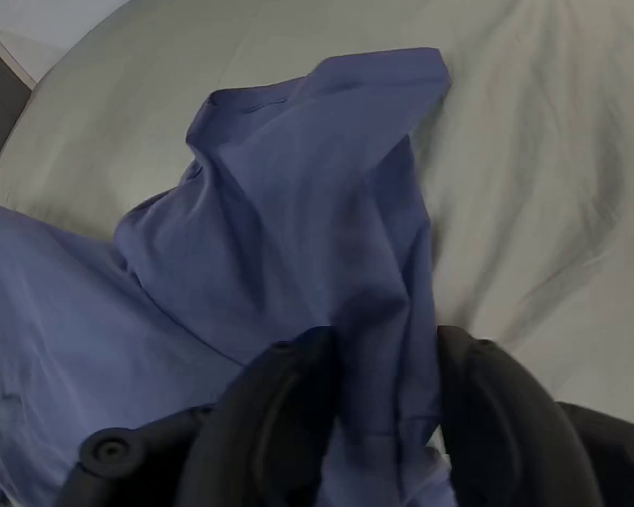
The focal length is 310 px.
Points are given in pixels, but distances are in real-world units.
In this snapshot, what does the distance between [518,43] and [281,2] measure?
22.4 cm

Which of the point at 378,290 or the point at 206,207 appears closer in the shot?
the point at 378,290

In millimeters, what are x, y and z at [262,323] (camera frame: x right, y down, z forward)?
(-23, 29, 128)

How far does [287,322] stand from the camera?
12.4cm

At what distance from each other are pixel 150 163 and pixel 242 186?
10.6 centimetres

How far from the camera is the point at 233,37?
23.0 centimetres

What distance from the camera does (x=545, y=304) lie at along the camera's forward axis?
0.096m

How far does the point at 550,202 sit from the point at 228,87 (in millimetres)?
217

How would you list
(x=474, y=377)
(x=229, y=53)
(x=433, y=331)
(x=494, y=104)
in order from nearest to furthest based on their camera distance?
1. (x=474, y=377)
2. (x=433, y=331)
3. (x=494, y=104)
4. (x=229, y=53)

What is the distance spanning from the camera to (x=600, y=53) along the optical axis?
0.359ft

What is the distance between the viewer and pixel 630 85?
97 millimetres

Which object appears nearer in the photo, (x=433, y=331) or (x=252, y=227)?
(x=433, y=331)

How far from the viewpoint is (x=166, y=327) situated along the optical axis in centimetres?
14.2

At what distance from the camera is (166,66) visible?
0.255 meters

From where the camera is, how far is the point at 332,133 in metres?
0.131

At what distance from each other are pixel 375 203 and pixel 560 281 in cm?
8.3

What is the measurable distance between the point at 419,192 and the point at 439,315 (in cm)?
5.2

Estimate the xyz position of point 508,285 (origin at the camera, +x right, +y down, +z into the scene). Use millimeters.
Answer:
(73, 15, 103)

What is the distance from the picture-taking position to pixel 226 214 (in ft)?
0.469

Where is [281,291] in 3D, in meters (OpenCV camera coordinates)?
(-0.015, 0.016, 0.128)

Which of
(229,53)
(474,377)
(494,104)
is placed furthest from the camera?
(229,53)

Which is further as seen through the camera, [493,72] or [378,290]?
[493,72]

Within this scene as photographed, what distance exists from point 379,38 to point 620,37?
19.4 centimetres
